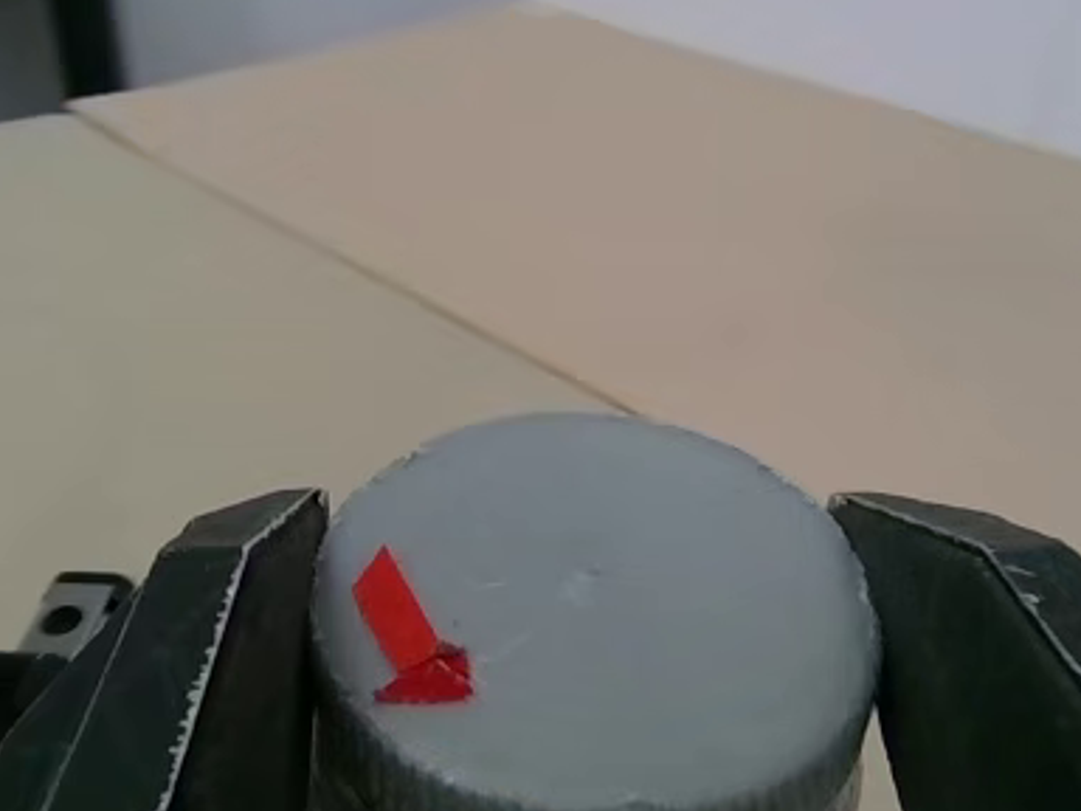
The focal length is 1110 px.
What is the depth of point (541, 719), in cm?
7.8
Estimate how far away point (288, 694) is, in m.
0.081
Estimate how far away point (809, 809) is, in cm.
7.9
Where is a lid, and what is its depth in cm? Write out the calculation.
Location: (595, 637)
Endpoints: (318, 666), (874, 636)
Size in the image = √((874 − 318)² + (666 − 636)²) = 557 px
Physical size ≈ 4.3 cm
Depth = focal length × physical size ÷ size in the image = 1110 × 4.3 ÷ 557 = 8.6 cm
